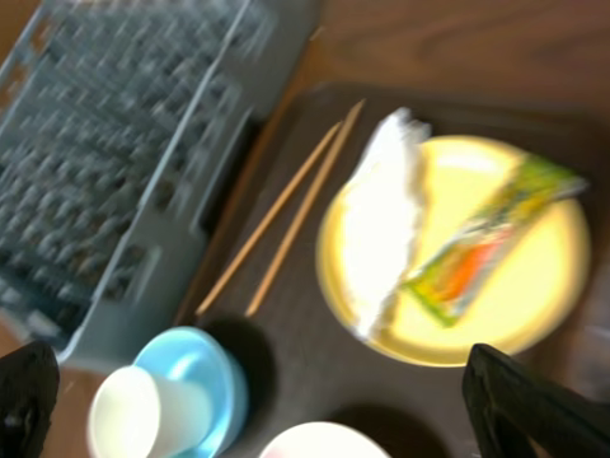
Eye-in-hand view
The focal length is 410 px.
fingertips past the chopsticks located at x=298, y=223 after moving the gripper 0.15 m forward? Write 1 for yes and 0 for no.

0

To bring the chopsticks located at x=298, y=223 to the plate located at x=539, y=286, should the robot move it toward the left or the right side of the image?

right

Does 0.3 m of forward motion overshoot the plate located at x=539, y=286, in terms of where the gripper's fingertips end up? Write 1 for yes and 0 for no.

1

